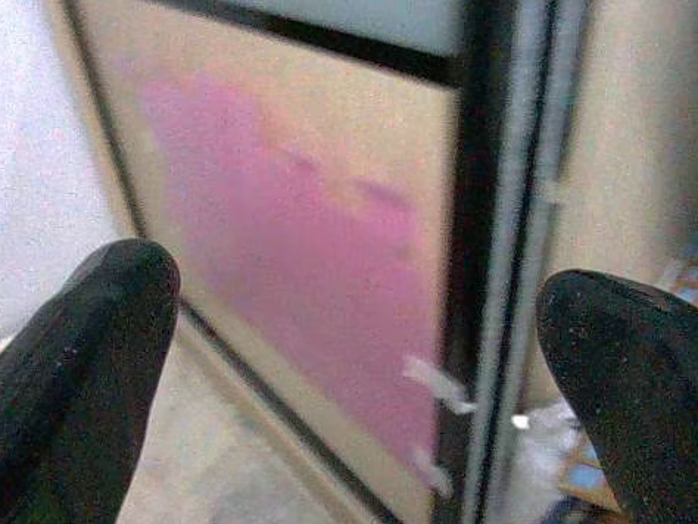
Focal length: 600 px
What's the distance to point <211, 31> from the camera position? Use a full sentence. As far as I can tell, point <211, 31> is 22.1 in from the camera.
What's the z-distance of point <158, 302> from the camera? Use a full sentence. As far as I can tell, point <158, 302> is 3.6 in from the camera.
In terms of distance to the camera, which is greater: point <115, 457> or point <452, 86>? Use a full sentence. When point <115, 457> and point <452, 86> are compared by camera distance, the farther is point <452, 86>.
Give the depth of point <654, 474> relative to the camera. Use a full sentence. Along the camera's viewing axis, point <654, 474> is 3.0 in out.
Point <220, 317> closer than 70 in to the lens? Write 1 for yes and 0 for no. 1
How far away from the viewer does point <416, 448> sit? Use a full sentence. From where the picture was taken, point <416, 448> is about 24.7 in away.
what's the real distance point <416, 448> to point <654, 474>
Use a full sentence. The actual distance between point <416, 448> and point <654, 474> is close to 22.7 in.
